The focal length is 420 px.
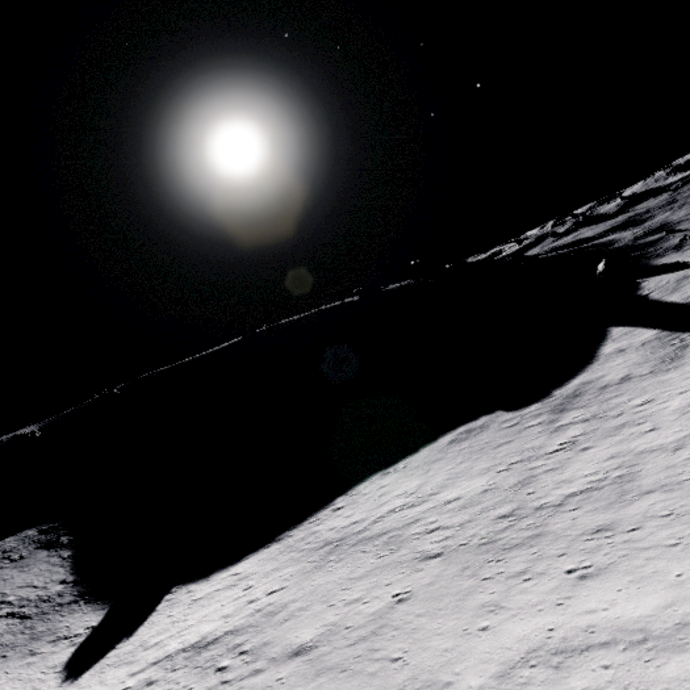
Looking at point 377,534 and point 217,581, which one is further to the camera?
point 217,581

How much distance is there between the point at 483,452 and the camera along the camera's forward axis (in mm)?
30329

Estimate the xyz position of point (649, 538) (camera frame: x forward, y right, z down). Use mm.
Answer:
(14813, 9758, 6178)

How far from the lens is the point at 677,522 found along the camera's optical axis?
15.1 metres

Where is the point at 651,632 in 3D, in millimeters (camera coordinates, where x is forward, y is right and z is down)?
(11232, 7319, 6901)

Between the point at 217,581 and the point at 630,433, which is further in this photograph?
the point at 217,581

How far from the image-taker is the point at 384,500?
30083 mm

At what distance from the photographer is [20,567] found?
41.7m

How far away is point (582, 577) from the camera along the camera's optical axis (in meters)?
14.2

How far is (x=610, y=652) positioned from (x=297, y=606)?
44.8ft

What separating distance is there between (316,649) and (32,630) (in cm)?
2897

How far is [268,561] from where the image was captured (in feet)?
96.9

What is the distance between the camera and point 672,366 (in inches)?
1238

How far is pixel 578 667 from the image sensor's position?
11.1 meters

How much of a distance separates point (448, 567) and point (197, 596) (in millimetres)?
19899

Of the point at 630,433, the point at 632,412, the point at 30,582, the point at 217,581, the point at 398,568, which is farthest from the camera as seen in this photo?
the point at 30,582

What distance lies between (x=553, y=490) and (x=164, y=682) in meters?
19.7

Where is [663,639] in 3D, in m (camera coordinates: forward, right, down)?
(10.92, 7.37, 6.84)

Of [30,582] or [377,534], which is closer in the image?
[377,534]

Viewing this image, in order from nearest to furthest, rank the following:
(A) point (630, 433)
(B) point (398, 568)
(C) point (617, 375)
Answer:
(B) point (398, 568) < (A) point (630, 433) < (C) point (617, 375)

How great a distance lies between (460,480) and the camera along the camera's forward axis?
27211 mm

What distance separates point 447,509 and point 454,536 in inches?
139

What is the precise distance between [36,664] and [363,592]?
79.3ft
